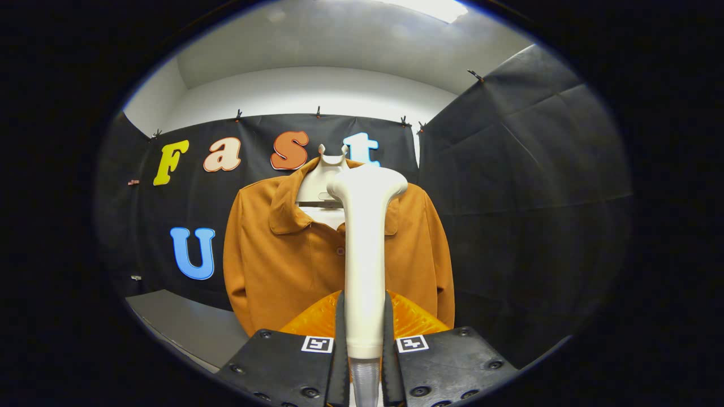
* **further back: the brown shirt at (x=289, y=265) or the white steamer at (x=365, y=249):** The brown shirt.
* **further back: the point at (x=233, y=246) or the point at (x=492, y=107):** The point at (x=492, y=107).
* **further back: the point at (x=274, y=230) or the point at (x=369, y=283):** The point at (x=274, y=230).
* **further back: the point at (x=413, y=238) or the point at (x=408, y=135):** The point at (x=408, y=135).
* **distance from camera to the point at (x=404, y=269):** 30.2 cm.
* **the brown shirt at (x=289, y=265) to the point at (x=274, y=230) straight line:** 7.0 cm.
